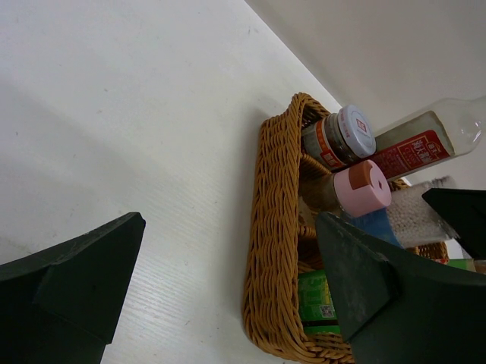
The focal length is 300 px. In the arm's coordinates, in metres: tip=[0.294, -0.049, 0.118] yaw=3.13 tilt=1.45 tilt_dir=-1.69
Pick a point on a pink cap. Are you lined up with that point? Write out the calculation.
Pink cap: at (361, 187)
Where the gripper would land if lowered vertically: (137, 263)
Gap right in the picture ≈ 0.145 m
Gap up in the picture ≈ 0.069 m
Picture right, in the arm's axes = (cos(yaw), sin(yaw)) = (cos(3.13), sin(3.13)) = (-1.000, 0.012)
Picture up, in the arm's axes = (-sin(yaw), cos(yaw)) = (-0.012, -1.000)
Move = gap right · picture right + gap up · picture up = 0.145 · (-1.000, 0.012) + 0.069 · (-0.012, -1.000) = (-0.146, -0.067) m
Target = tip + move = (0.294, -0.049) + (-0.146, -0.067) = (0.148, -0.116) m
Length of the move = √((-0.146)² + (-0.067)²) = 0.161 m
Lined up (within 0.02 m)? 0.161 ≥ 0.02, so no
